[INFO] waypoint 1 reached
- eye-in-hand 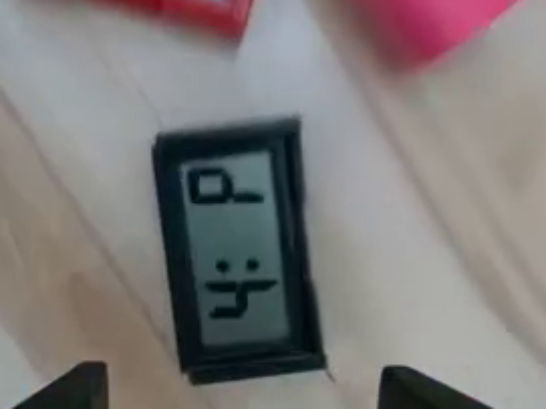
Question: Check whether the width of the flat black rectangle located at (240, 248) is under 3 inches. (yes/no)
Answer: yes

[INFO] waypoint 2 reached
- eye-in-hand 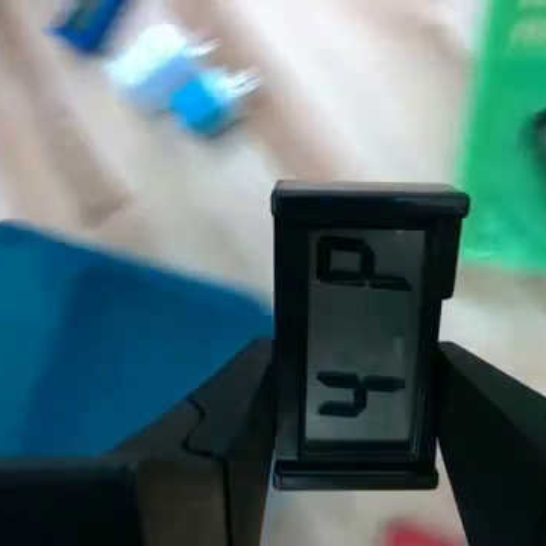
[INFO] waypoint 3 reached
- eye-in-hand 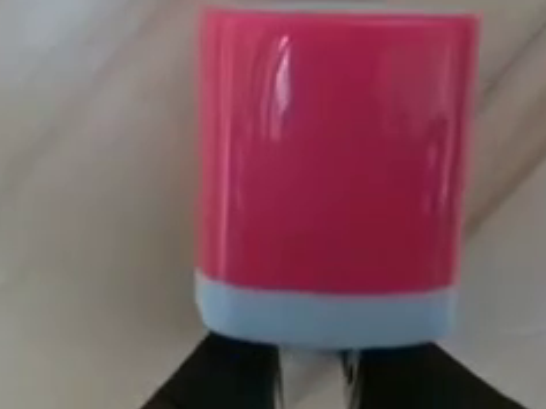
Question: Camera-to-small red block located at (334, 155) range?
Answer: The camera is 3.1 inches from the small red block located at (334, 155).

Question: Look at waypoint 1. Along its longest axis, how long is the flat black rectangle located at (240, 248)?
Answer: About 2.4 inches.

